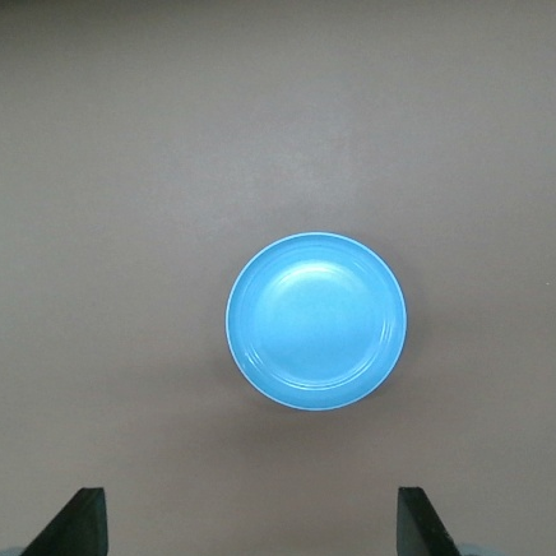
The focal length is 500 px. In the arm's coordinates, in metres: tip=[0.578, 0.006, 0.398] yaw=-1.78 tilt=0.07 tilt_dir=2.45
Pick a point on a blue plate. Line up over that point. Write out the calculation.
Blue plate: pixel (315, 309)
Where the gripper would land: (287, 312)
Offset right in the image ≈ 0.031 m
Offset up in the image ≈ 0.003 m
Image right, in the arm's axes = (cos(yaw), sin(yaw)) = (cos(-1.78), sin(-1.78)) = (-0.208, -0.978)
Image up, in the arm's axes = (-sin(yaw), cos(yaw)) = (0.978, -0.208)
Move = offset right × image right + offset up × image up = 0.031 × (-0.208, -0.978) + 0.003 × (0.978, -0.208) = (-0.004, -0.031) m
Target = tip + move = (0.578, 0.006) + (-0.004, -0.031) = (0.574, -0.025) m
Length of the move = √((-0.004)² + (-0.031)²) = 0.031 m
Lined up to begin with (within 0.02 m)? 0.031 ≥ 0.02, so no
